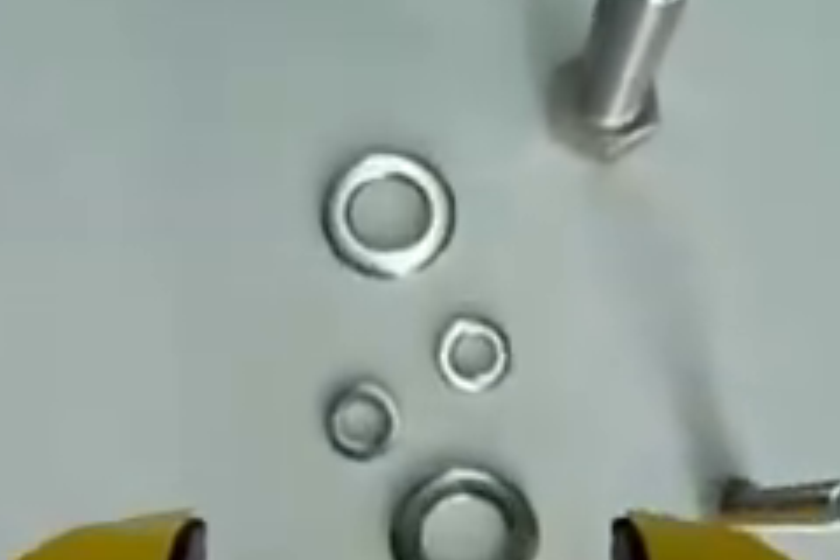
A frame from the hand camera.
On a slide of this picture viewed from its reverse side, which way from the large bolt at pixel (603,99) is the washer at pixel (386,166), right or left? right
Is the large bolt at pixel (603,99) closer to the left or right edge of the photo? right
